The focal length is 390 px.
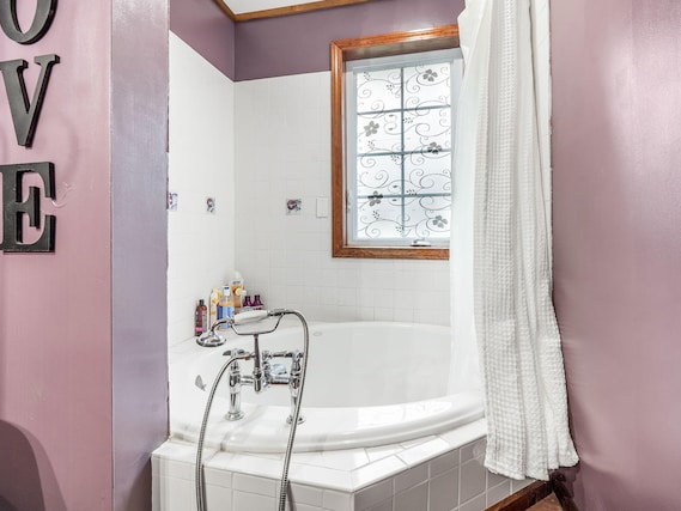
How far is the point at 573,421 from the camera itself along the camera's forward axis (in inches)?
41.5

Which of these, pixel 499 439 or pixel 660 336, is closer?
pixel 660 336

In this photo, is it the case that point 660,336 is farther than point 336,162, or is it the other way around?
point 336,162

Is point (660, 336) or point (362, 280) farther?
point (362, 280)

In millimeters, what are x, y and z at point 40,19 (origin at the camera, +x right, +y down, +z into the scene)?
(-674, -529, 846)

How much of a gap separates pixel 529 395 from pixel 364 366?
3.51ft

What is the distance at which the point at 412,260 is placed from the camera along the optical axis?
7.05ft

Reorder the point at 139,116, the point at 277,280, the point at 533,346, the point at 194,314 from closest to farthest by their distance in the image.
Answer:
the point at 139,116 < the point at 533,346 < the point at 194,314 < the point at 277,280

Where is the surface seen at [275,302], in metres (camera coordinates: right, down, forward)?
(-0.39, 0.28, 2.32)

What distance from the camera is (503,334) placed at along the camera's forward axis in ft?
3.53

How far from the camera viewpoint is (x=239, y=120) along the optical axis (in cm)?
235

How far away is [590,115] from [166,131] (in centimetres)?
104

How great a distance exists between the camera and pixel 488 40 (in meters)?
1.15

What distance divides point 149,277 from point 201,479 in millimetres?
485

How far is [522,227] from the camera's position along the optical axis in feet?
3.66

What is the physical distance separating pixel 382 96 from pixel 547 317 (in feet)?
5.39

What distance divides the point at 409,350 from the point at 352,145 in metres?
1.20

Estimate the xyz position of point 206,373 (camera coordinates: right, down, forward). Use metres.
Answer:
(-0.53, 0.47, 1.51)

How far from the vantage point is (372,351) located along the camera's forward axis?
2.06 metres

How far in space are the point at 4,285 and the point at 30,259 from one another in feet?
0.33

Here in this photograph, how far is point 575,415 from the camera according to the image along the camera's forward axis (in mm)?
1046

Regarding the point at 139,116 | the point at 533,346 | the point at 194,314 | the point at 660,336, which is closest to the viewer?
the point at 660,336

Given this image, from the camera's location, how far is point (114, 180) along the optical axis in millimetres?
824
